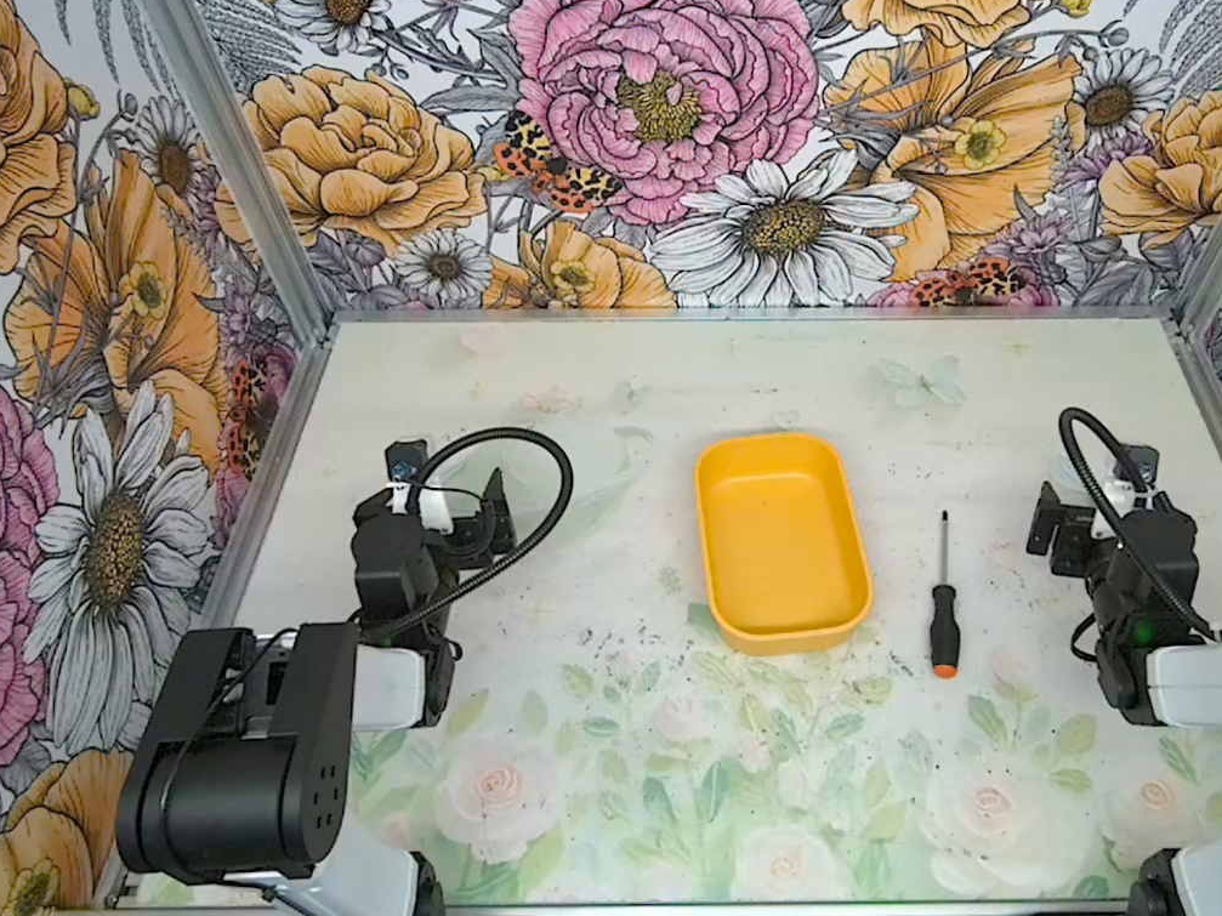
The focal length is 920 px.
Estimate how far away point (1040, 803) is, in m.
0.839
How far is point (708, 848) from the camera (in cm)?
81.8
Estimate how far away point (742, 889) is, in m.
0.797
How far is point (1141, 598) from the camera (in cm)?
73.9
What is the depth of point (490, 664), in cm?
92.6
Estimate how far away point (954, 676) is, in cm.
91.1
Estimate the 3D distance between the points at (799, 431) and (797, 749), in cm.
39.3
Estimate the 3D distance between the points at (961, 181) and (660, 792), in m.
0.767
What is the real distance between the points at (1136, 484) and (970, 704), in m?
0.275
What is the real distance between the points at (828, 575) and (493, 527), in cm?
35.4
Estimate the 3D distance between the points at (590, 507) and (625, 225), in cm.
36.6
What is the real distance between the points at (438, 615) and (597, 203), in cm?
56.9
